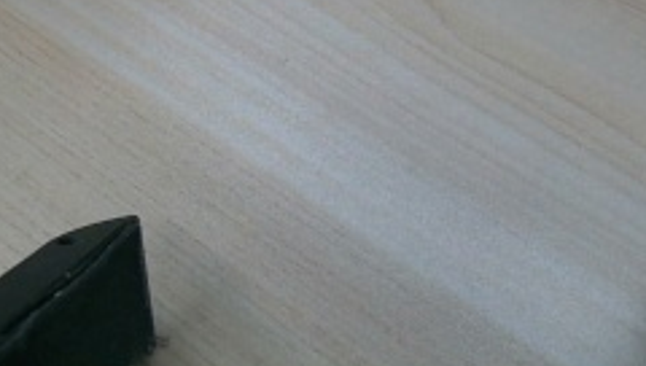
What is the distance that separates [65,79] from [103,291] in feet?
0.314

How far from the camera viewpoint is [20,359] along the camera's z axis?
0.066 m

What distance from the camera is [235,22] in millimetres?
164

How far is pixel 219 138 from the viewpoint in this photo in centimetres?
14.7

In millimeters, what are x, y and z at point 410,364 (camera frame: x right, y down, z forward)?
(18, 37, 116)

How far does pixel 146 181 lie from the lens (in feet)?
0.470

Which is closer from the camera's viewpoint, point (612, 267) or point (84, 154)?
point (612, 267)

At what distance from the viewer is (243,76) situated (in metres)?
0.155

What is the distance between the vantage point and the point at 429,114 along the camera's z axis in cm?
14.4

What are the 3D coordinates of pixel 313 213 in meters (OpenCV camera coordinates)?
(-0.002, 0.007, 0.134)

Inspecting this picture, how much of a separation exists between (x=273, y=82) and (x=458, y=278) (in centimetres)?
6.9

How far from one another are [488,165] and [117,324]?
0.289 feet

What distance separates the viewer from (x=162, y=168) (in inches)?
5.70

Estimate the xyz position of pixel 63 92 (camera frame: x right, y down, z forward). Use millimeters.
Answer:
(-67, -23, 159)

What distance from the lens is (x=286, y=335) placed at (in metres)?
0.122

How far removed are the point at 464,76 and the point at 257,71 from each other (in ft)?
0.176

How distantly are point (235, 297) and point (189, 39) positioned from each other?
7.5 cm

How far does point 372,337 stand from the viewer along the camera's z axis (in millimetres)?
120

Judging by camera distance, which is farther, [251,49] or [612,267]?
[251,49]

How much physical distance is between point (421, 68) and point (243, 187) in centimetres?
5.5

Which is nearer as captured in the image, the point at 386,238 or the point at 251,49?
the point at 386,238
